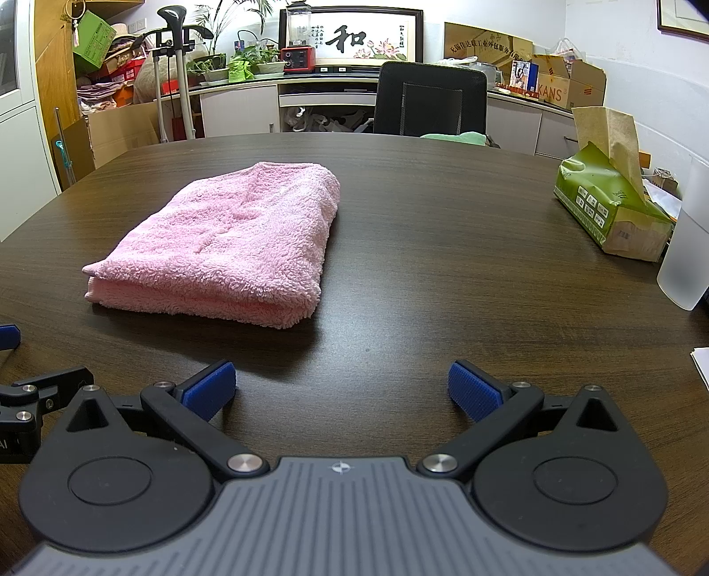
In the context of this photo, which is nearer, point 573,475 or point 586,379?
point 573,475

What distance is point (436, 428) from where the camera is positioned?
5.14 inches

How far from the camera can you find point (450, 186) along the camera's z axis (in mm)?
340

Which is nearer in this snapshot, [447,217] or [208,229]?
[208,229]

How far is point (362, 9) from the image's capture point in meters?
1.399

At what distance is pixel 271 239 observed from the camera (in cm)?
18.4

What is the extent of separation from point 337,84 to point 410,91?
424 mm

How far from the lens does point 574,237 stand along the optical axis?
267mm

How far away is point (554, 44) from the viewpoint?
4.282 feet

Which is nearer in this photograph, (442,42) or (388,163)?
(388,163)

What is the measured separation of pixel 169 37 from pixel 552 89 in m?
1.892

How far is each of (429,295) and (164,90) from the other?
1913 millimetres

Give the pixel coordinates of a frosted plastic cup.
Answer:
(684, 262)

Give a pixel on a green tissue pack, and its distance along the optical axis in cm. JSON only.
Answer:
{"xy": [607, 208], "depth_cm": 23.2}

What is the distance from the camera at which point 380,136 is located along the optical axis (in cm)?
51.6

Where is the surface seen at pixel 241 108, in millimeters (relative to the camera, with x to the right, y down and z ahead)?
(-486, -858, 1338)

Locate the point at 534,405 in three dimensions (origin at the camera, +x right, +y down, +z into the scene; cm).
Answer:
(5.1, 3.1, 7.3)

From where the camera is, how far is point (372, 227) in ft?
0.862

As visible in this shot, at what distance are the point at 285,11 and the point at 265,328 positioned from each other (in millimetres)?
2117
